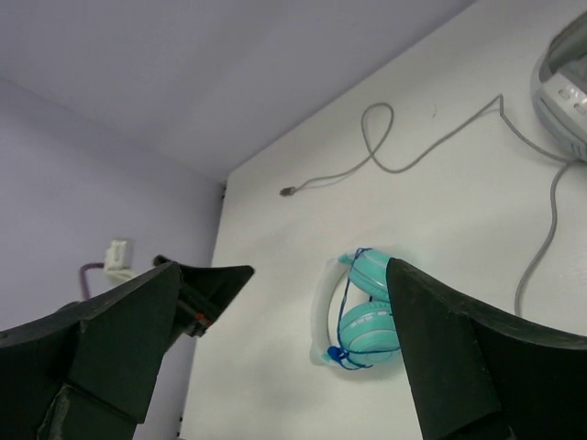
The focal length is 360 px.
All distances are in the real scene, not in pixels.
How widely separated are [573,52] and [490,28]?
169 millimetres

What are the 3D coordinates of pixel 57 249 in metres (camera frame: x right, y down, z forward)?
(-0.524, 0.060, 0.790)

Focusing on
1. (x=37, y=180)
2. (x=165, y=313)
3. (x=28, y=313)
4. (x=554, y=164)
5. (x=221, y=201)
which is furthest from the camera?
(x=221, y=201)

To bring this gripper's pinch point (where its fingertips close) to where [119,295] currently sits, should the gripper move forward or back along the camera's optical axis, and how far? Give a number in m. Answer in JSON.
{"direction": "back", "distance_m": 0.044}

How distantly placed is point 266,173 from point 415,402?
831mm

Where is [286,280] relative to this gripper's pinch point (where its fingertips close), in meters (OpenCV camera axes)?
(-0.012, 0.093, 0.550)

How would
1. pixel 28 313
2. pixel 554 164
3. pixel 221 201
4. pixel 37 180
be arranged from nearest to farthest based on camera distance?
pixel 554 164 < pixel 28 313 < pixel 37 180 < pixel 221 201

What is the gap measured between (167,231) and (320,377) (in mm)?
612

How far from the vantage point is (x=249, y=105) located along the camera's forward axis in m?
0.853

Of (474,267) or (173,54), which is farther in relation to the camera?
(173,54)

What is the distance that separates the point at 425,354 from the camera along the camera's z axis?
4.28 inches

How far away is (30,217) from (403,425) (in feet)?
2.694

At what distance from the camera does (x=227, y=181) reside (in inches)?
42.83

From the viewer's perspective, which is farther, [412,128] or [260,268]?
[260,268]

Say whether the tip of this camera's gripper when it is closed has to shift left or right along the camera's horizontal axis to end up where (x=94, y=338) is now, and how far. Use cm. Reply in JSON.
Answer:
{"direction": "left", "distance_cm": 4.4}

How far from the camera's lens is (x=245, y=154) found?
101.4 centimetres

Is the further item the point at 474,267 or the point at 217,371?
the point at 217,371

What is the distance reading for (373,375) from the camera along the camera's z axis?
19.03 inches

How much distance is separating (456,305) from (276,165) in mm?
821

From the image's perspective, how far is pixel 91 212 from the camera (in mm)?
863

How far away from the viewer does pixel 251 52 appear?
72.5 centimetres

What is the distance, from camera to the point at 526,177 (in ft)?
1.402

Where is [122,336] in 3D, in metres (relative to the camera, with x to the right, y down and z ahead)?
(-0.049, 0.032, 0.101)

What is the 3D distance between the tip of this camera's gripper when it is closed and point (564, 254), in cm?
35.8

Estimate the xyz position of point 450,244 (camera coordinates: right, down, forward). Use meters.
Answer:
(0.202, 0.028, 0.469)

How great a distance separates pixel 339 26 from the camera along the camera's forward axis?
662mm

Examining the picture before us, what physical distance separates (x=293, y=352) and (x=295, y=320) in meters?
0.054
